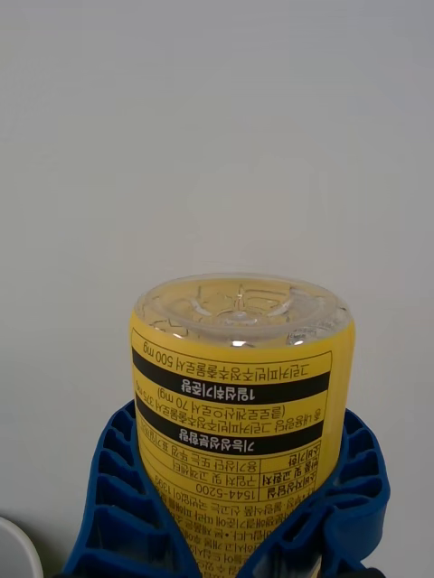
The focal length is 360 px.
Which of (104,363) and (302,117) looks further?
(104,363)

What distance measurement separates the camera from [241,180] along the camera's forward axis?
193 mm

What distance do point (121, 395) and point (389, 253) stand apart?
7.55 inches

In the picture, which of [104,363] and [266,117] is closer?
[266,117]

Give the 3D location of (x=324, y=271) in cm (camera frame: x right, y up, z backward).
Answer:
(6.3, 1.2, -20.1)

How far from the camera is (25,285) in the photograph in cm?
23.0

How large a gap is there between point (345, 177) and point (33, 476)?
320 mm

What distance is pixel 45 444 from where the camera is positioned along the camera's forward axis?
0.273m

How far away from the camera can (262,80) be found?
18.0 centimetres

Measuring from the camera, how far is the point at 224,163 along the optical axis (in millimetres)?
192

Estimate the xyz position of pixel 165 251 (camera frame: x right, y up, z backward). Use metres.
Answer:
(-0.028, 0.024, -0.211)

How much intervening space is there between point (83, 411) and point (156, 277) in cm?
11.9

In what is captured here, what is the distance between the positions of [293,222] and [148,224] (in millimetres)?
82

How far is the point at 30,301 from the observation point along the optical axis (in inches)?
9.16

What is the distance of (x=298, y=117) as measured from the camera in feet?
0.596

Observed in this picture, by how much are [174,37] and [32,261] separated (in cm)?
15.4

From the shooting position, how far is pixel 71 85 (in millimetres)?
197

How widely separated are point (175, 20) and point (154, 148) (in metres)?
0.064

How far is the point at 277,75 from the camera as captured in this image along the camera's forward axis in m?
0.179

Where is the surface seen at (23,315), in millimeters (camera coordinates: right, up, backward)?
(-127, -16, -237)
